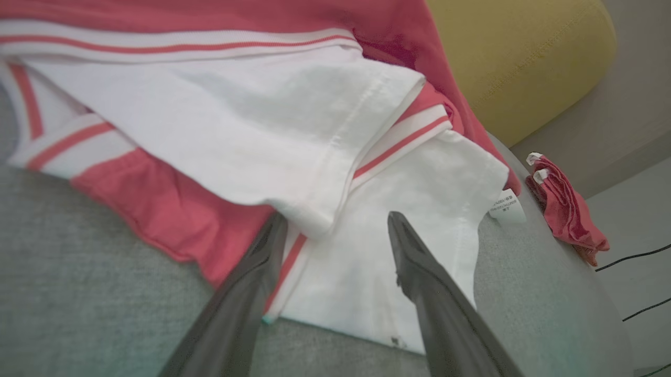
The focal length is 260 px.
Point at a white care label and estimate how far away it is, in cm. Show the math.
Position in the image: (506, 211)
Opposite edges: (492, 217), (519, 203)
Span in the image = √((519 - 492)² + (217 - 203)²) = 30 px
True span ≈ 2.5 cm
Depth = focal length · true span / span in the image = 260 · 2.5 / 30 = 21.7 cm
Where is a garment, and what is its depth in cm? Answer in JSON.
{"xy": [574, 228], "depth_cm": 32.0}
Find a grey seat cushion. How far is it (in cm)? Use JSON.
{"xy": [103, 301], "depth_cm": 6.4}
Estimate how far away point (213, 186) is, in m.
0.091
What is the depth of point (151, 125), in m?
0.090
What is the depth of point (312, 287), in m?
0.099
